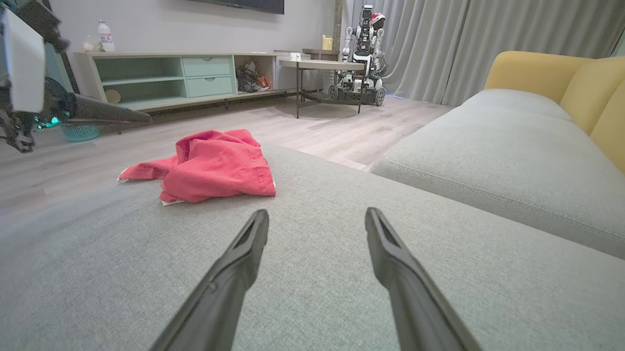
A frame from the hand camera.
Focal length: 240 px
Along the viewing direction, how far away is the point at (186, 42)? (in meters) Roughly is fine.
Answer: 1.95
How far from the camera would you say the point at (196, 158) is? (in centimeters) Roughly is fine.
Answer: 36
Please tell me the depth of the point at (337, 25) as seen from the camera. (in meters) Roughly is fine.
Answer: 2.93
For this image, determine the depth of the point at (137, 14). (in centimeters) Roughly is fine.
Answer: 167
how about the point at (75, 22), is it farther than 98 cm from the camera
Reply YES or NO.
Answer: YES
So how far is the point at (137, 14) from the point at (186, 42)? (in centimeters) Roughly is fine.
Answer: 36
